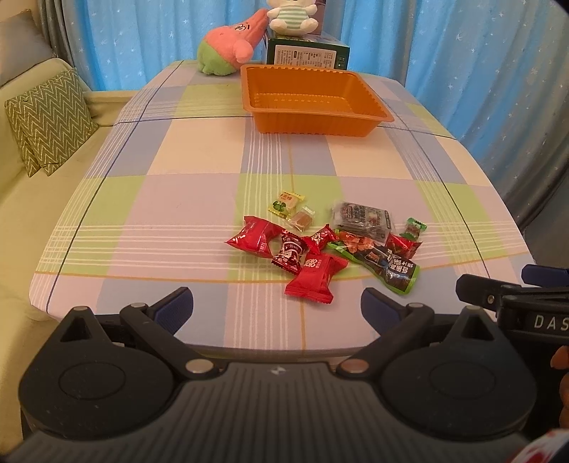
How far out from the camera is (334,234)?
0.301 meters

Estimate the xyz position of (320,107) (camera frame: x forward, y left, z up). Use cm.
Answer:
(52.5, -9.2, 25.4)

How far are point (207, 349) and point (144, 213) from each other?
193 mm

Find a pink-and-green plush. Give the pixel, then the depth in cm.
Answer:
[227, 44], 55.1 cm

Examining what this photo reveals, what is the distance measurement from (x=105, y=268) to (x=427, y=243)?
16.26 inches

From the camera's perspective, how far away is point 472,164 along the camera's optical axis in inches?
18.87

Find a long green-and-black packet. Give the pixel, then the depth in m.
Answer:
[387, 265], 0.278 m

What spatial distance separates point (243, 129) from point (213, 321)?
0.340 m

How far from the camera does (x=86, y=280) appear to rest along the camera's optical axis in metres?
0.246

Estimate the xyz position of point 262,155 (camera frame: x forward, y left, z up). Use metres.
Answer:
(0.411, 0.025, 0.112)

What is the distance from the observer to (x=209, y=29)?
0.771m

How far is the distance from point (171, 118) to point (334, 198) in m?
0.353

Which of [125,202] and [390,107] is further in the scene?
[390,107]

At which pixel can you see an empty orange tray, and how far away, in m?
(313,103), 0.530 m

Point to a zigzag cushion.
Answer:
(49, 120)

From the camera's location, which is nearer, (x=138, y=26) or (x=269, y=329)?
(x=269, y=329)

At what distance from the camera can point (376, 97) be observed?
0.465m

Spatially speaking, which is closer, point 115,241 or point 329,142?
point 115,241

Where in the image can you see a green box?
(307, 53)

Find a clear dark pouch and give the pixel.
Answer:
(361, 217)

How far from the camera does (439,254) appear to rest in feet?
1.036

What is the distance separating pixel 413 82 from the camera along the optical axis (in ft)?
2.687

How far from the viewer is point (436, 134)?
537 millimetres
